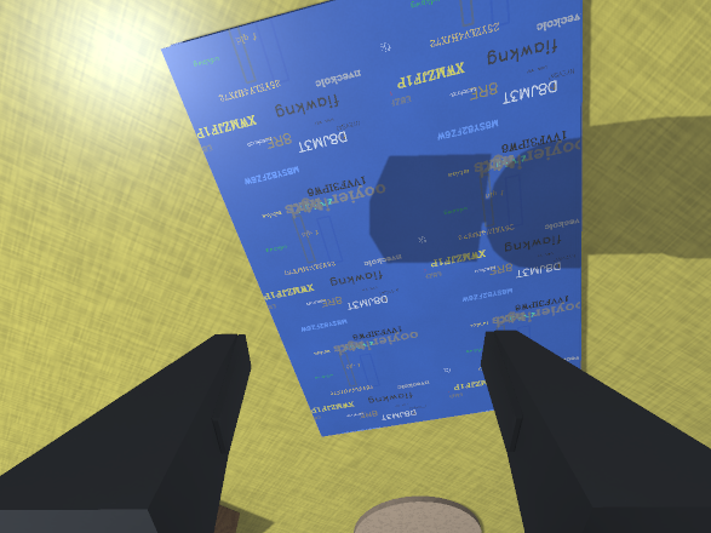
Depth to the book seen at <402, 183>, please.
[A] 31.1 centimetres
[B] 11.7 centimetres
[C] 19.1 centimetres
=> C
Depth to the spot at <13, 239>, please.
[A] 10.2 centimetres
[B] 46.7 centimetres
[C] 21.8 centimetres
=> C
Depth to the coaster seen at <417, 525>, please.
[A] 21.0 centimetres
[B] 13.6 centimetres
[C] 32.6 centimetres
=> C
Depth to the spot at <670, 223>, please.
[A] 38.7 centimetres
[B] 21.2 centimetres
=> B
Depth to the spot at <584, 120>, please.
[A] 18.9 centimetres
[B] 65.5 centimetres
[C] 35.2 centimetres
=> A
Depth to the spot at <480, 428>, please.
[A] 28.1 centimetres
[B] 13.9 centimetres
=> A
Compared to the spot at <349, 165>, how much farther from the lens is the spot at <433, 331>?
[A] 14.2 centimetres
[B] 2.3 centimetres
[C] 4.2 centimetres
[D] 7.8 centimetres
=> C
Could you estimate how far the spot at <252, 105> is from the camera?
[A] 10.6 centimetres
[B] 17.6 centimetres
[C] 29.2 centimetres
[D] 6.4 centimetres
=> B
